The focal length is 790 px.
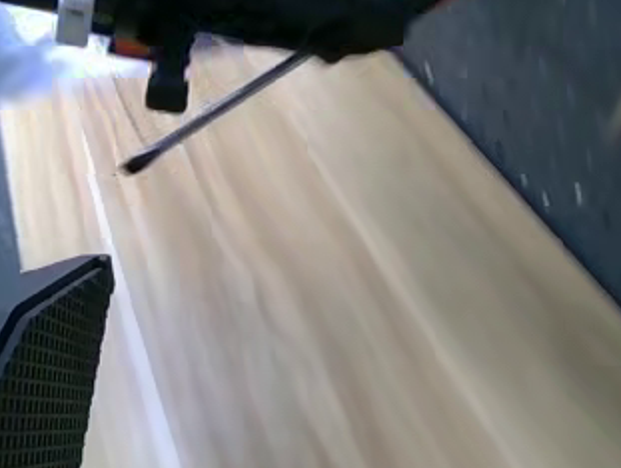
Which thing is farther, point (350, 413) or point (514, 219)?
point (514, 219)

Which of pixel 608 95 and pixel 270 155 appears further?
pixel 270 155

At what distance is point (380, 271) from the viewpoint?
419 mm

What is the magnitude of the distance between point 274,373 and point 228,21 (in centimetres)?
18.4

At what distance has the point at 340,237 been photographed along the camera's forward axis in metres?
0.436

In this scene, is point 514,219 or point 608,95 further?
point 514,219

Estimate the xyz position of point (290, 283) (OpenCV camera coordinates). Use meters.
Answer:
(-0.010, 0.025, 0.415)

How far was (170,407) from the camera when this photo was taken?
36.5cm

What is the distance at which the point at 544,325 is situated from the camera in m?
0.391

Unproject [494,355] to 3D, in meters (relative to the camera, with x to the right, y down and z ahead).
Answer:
(0.088, 0.058, 0.380)

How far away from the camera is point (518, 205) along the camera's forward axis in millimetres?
448

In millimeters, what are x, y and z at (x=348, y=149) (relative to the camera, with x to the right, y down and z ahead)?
(24, -53, 491)

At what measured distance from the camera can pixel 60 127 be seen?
0.514m

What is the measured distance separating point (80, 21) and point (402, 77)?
1.104 feet

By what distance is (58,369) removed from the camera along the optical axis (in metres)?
0.085

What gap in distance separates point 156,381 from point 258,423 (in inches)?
2.15

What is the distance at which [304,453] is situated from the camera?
34.7cm

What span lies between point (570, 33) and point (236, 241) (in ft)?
0.666

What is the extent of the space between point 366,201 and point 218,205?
0.282 feet

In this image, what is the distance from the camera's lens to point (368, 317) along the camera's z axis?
39.7 cm

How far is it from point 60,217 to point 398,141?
0.210 m
